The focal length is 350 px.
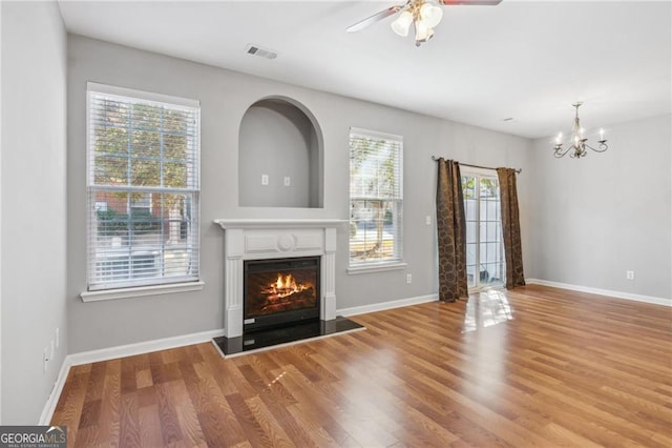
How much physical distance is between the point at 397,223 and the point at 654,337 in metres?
3.06

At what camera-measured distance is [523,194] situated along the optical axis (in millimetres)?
6723

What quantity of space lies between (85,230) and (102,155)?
671mm

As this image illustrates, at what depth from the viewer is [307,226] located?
4.02 meters

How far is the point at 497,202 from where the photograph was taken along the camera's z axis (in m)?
6.22

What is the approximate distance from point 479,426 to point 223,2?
10.8 ft

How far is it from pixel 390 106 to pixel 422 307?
2.83 metres

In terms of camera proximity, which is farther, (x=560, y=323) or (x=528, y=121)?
(x=528, y=121)

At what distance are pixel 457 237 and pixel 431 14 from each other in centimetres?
382

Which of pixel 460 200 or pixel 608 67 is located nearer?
pixel 608 67

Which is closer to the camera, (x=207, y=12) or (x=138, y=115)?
(x=207, y=12)

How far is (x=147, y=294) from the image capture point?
3.22 meters

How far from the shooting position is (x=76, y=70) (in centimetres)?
295

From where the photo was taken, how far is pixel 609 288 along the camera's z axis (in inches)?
226

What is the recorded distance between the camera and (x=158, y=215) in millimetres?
3305

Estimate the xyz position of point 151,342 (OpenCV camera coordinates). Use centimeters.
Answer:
(-172, 110, 325)

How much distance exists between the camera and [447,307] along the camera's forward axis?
4895mm

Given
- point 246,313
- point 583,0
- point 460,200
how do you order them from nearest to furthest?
point 583,0, point 246,313, point 460,200

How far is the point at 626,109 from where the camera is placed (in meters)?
4.90

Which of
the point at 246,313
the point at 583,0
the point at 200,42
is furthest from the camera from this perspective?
the point at 246,313

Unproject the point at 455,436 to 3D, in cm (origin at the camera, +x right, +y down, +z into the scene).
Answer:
(68, 121, 199)

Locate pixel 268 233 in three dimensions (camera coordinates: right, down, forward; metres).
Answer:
(-0.74, 0.11, 3.79)

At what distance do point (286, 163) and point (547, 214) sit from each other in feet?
17.0
